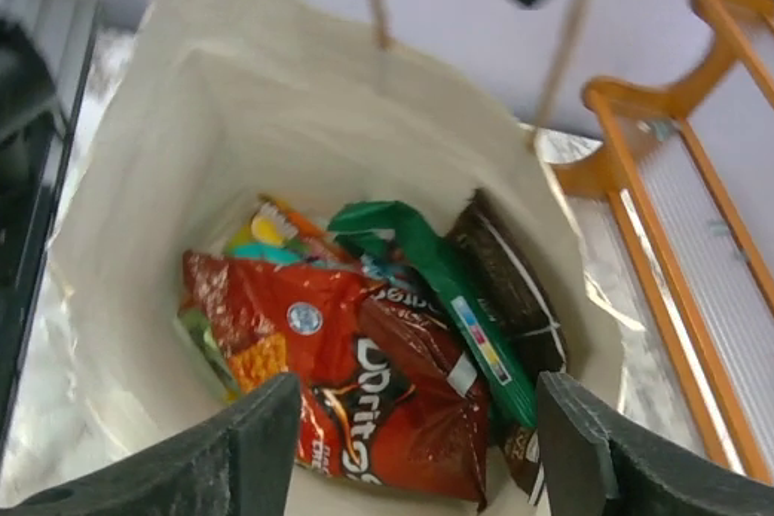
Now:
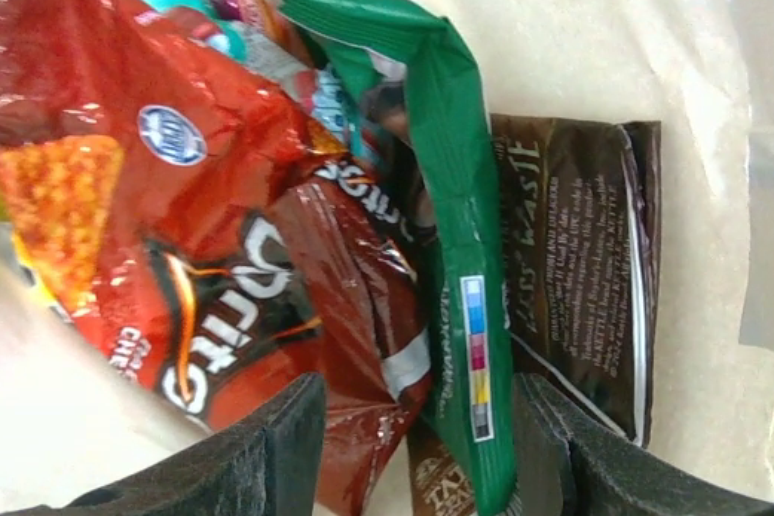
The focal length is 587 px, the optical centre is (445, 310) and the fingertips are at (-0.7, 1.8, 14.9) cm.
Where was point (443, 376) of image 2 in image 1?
[482, 369]
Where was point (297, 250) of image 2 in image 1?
[381, 342]
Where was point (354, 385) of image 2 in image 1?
[440, 404]
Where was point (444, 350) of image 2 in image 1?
[473, 352]
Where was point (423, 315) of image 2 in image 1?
[458, 344]
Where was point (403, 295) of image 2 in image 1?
[441, 336]
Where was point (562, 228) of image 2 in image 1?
[486, 257]
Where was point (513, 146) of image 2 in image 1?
[457, 238]
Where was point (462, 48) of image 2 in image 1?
[408, 207]
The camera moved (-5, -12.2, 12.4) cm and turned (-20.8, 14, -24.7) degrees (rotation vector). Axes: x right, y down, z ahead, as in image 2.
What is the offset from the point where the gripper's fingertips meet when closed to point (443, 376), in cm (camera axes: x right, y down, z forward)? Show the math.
Match in image 1: (482, 369)
Lens distortion: small
Corrected for the turn = (482, 369) rotated by (20.8, -14, 24.7) degrees = (357, 136)
Parallax in y = 136 - 376 = -240 px
Pixels from centre = 136 - 310 = -174 px
Depth = (focal length × move down - pixels from centre × move ahead) / parallax = (587 × (-12.2) - (-174) × 12.4) / (-240) = (-7161.4 - (-2157.6)) / (-240) = -5003.8 / (-240) = 20.8 cm
Right of the camera = (x - centre x) × depth / focal length = (443 - 445) × 20.8 / 587 = -0.1 cm
Down from the camera = (y - centre y) × depth / focal length = (376 - 310) × 20.8 / 587 = 2.3 cm
Offset = (right, down, depth) - fingertips = (-0.1, 2.3, 20.8) - (-0.7, 1.8, 14.9) = (0.6, 0.5, 5.9) cm
Between the fingers? no
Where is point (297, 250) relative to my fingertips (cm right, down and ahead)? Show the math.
Match in image 1: (381, 342)
Lens distortion: small
Corrected for the turn = (381, 342) rotated by (20.8, -14, 24.7) degrees = (264, 56)
Parallax in y = 56 - 250 = -194 px
Pixels from centre = 56 - 310 = -254 px
Depth = (focal length × move down - pixels from centre × move ahead) / parallax = (587 × (-12.2) - (-254) × 12.4) / (-194) = (-7161.4 - (-3149.6)) / (-194) = -4011.8 / (-194) = 20.7 cm
Right of the camera = (x - centre x) × depth / focal length = (297 - 445) × 20.7 / 587 = -5.2 cm
Down from the camera = (y - centre y) × depth / focal length = (250 - 310) × 20.7 / 587 = -2.1 cm
Offset = (right, down, depth) - fingertips = (-5.2, -2.1, 20.7) - (-0.7, 1.8, 14.9) = (-4.5, -3.9, 5.8) cm
Between the fingers? no
